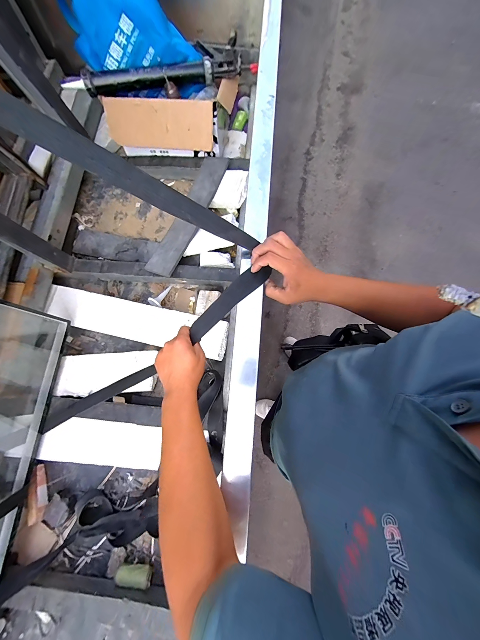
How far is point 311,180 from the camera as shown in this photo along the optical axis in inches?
70.54

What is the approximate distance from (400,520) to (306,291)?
1.047ft

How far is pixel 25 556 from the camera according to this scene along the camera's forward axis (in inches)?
24.89

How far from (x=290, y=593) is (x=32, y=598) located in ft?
2.548

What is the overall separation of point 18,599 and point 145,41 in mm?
1514

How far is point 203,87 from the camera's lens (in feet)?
2.619

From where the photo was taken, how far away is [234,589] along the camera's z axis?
9.01 inches

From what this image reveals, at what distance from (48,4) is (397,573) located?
71.70 inches

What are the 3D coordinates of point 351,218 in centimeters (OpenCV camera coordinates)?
(77.8, -71.0, 169.1)

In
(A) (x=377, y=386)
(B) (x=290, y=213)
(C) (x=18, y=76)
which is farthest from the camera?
(B) (x=290, y=213)

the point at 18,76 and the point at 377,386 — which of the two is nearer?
the point at 377,386

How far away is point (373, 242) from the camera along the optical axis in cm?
165.2

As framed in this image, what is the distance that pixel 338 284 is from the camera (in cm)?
43.1

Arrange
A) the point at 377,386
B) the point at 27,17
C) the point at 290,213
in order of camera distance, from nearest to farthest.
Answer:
the point at 377,386 < the point at 27,17 < the point at 290,213

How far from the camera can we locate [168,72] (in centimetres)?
75.1

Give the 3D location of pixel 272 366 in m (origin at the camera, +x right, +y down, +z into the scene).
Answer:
(0.201, 0.284, 1.490)

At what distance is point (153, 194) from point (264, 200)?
0.714 feet

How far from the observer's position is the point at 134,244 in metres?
0.873

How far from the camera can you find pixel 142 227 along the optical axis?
0.902m

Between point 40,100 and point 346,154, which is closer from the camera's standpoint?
point 40,100

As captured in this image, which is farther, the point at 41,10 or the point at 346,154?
the point at 346,154

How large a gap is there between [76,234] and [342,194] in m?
1.680

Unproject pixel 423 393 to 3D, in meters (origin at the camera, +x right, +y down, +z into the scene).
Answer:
(0.158, 0.063, 0.208)
